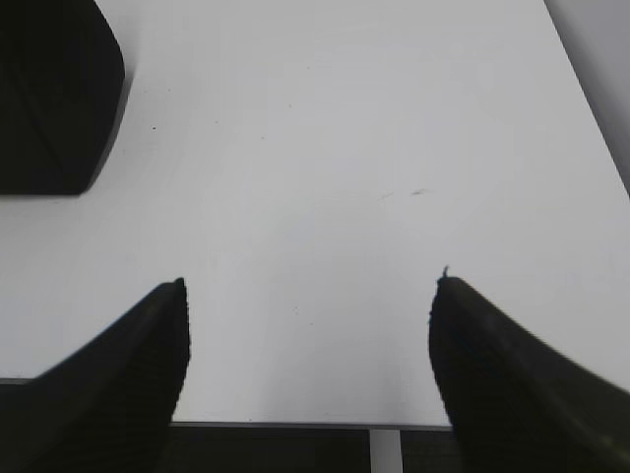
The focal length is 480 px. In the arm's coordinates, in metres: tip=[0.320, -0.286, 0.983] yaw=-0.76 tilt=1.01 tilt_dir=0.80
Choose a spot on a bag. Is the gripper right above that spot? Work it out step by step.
Bag: pixel (48, 99)
Spot straight below the gripper: (302, 451)
Offset right in the image ≈ -0.176 m
Offset up in the image ≈ 0.215 m
Image right, in the arm's axes = (cos(yaw), sin(yaw)) = (cos(-0.76), sin(-0.76)) = (0.725, -0.689)
Image up, in the arm's axes = (-sin(yaw), cos(yaw)) = (0.689, 0.725)
Move = offset right × image right + offset up × image up = -0.176 × (0.725, -0.689) + 0.215 × (0.689, 0.725) = (0.021, 0.277) m
Target = tip + move = (0.320, -0.286) + (0.021, 0.277) = (0.341, -0.009) m
Length of the move = √(0.021² + 0.277²) = 0.278 m
Lined up (within 0.02 m)? 0.278 ≥ 0.02, so no
